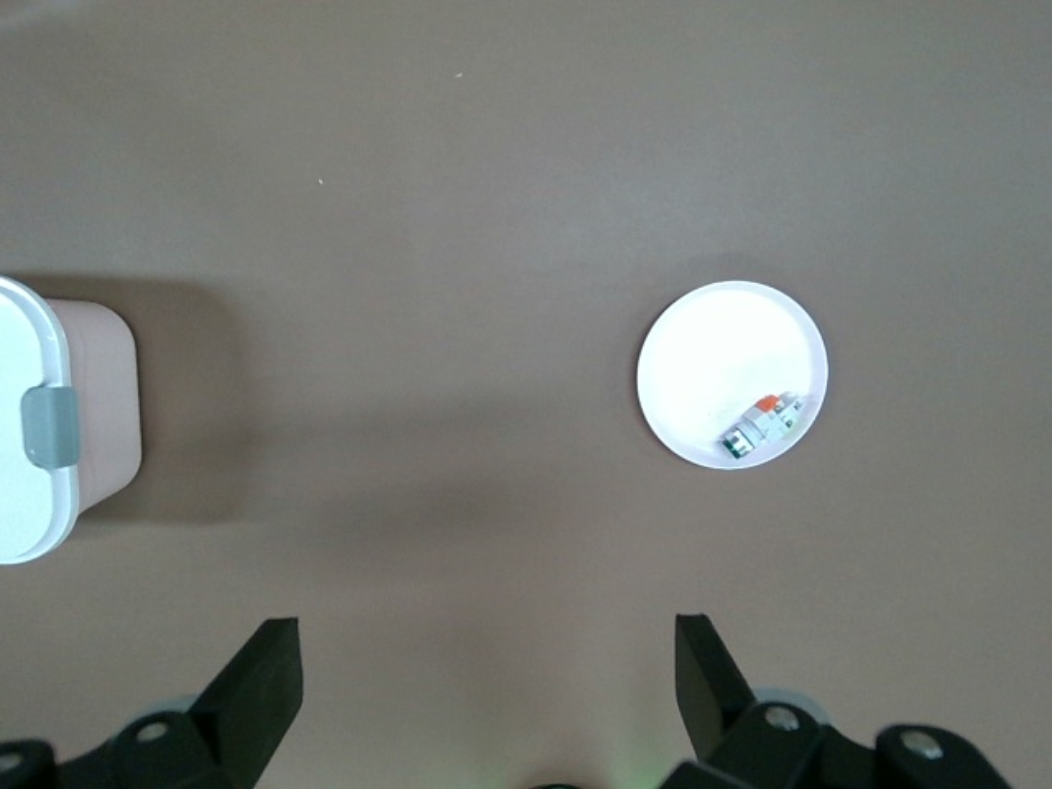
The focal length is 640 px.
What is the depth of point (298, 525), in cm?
67.1
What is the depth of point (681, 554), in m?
0.664
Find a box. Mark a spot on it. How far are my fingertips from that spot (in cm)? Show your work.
Where the fingertips would meet: pixel (487, 628), depth ≈ 16.4 cm
Box: pixel (25, 411), depth ≈ 49.3 cm
Ahead = object depth - fingertip depth = 49.3 - 16.4 = 32.9 cm
Right of the fingertips ≈ -38.4 cm
Down from the fingertips ≈ -4.8 cm
Total distance = √(ahead² + right² + down²) = √(32.9² + (-38.4)² + (-4.8)²) = 50.8 cm
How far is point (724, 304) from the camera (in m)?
0.619
